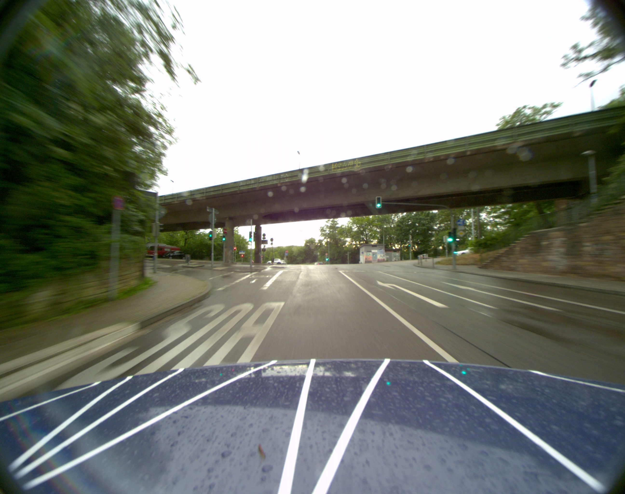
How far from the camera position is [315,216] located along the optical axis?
26944mm

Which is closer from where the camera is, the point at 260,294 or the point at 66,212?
the point at 66,212

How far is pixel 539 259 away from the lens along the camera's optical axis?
42.9 feet

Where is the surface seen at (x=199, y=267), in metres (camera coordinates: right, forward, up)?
(-10.11, 19.33, -1.55)

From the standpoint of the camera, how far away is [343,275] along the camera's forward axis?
14.5 meters

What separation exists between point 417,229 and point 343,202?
1535 inches

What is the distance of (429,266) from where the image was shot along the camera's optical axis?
82.3 ft

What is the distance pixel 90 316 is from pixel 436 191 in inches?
794

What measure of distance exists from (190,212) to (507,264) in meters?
33.4

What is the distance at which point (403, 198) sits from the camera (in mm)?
18279

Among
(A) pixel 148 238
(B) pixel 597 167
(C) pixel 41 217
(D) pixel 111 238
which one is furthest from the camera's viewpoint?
(B) pixel 597 167

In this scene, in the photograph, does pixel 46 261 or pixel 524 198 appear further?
pixel 524 198

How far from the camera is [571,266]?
11405 millimetres

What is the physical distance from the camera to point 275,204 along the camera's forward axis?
23.5m

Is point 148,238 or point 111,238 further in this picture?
point 148,238

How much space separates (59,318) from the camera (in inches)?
192

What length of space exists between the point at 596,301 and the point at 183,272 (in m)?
21.3

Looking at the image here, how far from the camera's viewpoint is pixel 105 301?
20.1ft

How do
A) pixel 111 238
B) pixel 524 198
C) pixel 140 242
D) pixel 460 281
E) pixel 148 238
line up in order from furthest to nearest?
pixel 524 198
pixel 460 281
pixel 148 238
pixel 140 242
pixel 111 238

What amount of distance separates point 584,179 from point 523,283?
351 inches

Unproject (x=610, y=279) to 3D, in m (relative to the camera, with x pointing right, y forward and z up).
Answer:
(13.36, 9.89, -1.35)

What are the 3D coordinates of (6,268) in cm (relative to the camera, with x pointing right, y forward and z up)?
(-595, 425, -37)

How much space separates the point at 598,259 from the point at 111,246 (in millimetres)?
19495
